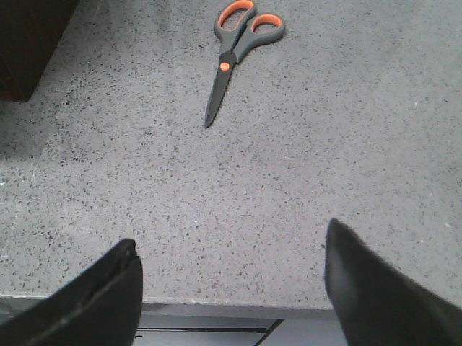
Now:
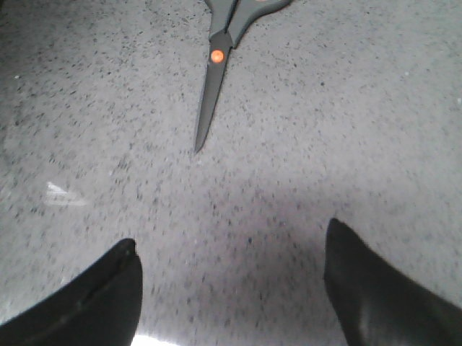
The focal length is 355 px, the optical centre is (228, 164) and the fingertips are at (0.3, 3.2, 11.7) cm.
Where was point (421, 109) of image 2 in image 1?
[386, 108]
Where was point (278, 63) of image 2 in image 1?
[271, 75]
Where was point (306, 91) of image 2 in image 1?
[293, 93]
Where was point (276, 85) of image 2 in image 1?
[270, 88]
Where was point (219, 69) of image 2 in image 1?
[226, 75]
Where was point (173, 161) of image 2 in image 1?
[188, 132]
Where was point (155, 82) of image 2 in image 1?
[176, 82]
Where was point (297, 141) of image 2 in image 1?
[286, 124]
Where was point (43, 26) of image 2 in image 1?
[94, 45]
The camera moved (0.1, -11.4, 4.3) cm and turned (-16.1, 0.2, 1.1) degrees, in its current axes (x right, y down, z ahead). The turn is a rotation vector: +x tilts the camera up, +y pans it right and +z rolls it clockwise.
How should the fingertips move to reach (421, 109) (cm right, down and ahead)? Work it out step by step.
Same point in image 1: (386, 108)
Lens distortion: small
Corrected for the turn = (386, 108) rotated by (16.1, -0.2, -1.1) degrees = (397, -5)
Disparity in y = -5 - 109 = -114 px
Pixels from centre = -5 - 164 = -169 px
Depth = (focal length × move down - pixels from centre × move ahead) / disparity = (355 × (-11.4) - (-169) × 4.3) / (-114) = (-4047 - (-726.7)) / (-114) = -3320.3 / (-114) = 29.1 cm
Right of the camera ≈ 15.7 cm
Down from the camera ≈ -4.4 cm
From the fingertips = (right, down, depth) - fingertips = (15.7, -4.4, 29.1) - (0.3, 3.2, 11.7) = (15.4, -7.6, 17.4) cm
If I closed now, would that point be between the fingertips? no
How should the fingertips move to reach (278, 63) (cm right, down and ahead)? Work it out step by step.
Same point in image 1: (271, 75)
Lens distortion: small
Corrected for the turn = (271, 75) rotated by (16.1, -0.2, -1.1) degrees = (272, -43)
Disparity in y = -43 - 63 = -106 px
Pixels from centre = -43 - 164 = -207 px
Depth = (focal length × move down - pixels from centre × move ahead) / disparity = (355 × (-11.4) - (-207) × 4.3) / (-106) = (-4047 - (-890.1)) / (-106) = -3156.9 / (-106) = 29.8 cm
Right of the camera = (x - centre x) × depth / focal length = (278 - 228) × 29.8 / 355 = 4.2 cm
Down from the camera = (y - centre y) × depth / focal length = (63 - 164) × 29.8 / 355 = -8.5 cm
From the fingertips = (right, down, depth) - fingertips = (4.2, -8.5, 29.8) - (0.3, 3.2, 11.7) = (3.9, -11.7, 18.1) cm
If I closed now, would that point be between the fingertips? no
